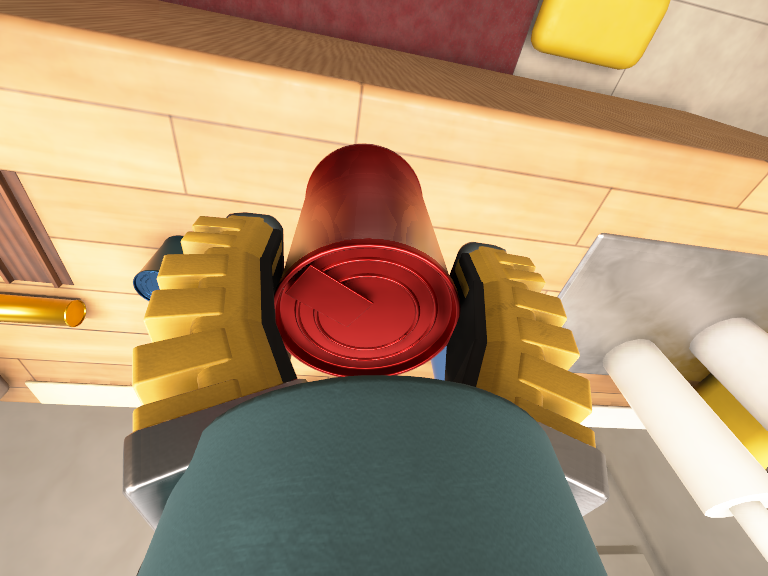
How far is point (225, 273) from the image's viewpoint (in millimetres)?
82

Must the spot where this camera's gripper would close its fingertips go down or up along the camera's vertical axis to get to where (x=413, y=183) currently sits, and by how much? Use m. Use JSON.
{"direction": "up", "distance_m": 0.044}

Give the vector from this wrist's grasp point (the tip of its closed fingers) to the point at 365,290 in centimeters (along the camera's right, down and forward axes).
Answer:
(-0.1, 0.3, -1.2)

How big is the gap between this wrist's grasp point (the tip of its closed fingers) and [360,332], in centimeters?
1.9

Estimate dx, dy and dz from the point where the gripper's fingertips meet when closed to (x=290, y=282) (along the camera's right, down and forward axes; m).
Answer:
(-0.023, 0.001, -0.016)

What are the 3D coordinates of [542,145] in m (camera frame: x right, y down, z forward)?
(0.212, -0.190, 0.449)

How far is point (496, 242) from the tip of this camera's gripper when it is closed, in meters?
0.47

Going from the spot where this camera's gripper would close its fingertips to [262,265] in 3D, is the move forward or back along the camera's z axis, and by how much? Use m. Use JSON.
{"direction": "back", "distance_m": 0.027}

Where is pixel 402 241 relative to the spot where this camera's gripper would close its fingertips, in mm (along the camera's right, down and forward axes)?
(11, -11, -21)

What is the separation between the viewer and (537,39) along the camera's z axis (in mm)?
1093

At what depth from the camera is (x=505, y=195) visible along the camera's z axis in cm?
49.2

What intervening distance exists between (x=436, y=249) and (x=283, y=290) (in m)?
0.05

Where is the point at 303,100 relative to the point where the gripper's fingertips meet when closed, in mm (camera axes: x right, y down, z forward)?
(-91, -220, 282)

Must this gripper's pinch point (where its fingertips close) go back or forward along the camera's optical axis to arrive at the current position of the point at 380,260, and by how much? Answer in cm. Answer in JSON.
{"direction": "back", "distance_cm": 2.0}

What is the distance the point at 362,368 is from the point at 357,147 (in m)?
0.10

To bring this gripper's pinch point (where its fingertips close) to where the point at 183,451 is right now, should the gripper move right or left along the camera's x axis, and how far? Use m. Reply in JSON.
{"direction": "left", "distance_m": 0.024}

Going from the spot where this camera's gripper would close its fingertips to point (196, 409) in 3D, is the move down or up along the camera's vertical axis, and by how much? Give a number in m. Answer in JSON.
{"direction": "down", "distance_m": 0.023}

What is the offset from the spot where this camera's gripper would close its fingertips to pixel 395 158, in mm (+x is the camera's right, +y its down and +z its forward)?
(11, -58, 40)

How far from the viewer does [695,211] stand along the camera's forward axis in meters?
0.53

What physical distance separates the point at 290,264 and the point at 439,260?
0.05 metres
